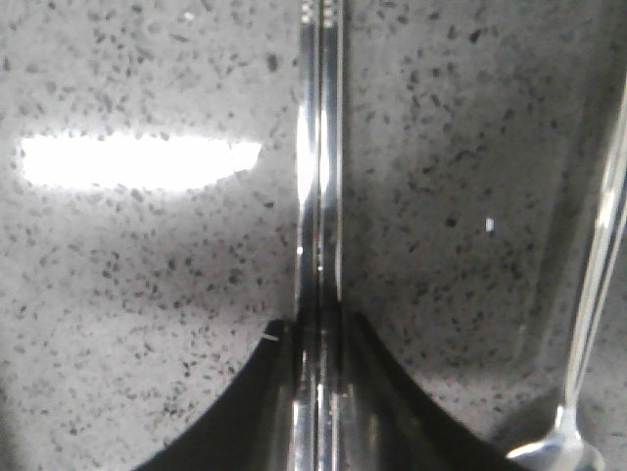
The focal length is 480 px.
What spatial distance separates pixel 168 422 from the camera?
0.14 meters

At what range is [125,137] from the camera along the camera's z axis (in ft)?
0.36

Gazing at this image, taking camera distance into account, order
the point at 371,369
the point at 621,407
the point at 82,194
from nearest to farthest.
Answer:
the point at 371,369 < the point at 82,194 < the point at 621,407

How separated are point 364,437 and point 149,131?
0.08 meters

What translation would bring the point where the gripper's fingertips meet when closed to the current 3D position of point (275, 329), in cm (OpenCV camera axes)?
(-1.1, -0.9, -0.9)

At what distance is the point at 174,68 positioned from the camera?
0.10 m

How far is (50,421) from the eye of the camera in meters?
0.14

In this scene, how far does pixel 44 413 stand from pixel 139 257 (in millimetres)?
58

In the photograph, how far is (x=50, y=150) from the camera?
0.11 meters

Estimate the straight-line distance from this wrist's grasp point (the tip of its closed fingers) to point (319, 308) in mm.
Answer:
12

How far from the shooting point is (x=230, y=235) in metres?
0.12

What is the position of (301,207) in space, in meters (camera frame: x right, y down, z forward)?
(-0.002, -0.004, 0.115)

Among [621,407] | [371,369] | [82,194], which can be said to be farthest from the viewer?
[621,407]

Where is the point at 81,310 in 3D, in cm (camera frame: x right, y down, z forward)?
(-5.9, 2.2, 12.5)

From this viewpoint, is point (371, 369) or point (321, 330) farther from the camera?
point (321, 330)

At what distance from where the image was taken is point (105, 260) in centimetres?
12.0

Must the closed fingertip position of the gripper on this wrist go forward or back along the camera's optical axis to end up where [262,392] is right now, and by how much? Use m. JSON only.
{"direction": "back", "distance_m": 0.036}

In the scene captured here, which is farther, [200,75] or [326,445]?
[326,445]

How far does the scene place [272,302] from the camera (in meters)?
0.12

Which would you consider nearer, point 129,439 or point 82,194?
point 82,194

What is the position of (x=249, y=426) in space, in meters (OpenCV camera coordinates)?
(-0.009, 0.030, 0.071)

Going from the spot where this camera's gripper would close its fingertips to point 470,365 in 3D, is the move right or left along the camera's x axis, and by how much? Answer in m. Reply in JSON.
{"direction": "right", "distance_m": 0.040}

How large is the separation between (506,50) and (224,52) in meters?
0.06

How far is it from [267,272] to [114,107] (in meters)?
0.05

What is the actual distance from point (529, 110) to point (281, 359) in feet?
0.25

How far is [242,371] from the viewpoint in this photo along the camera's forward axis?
0.09 metres

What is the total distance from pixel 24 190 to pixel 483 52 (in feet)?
0.35
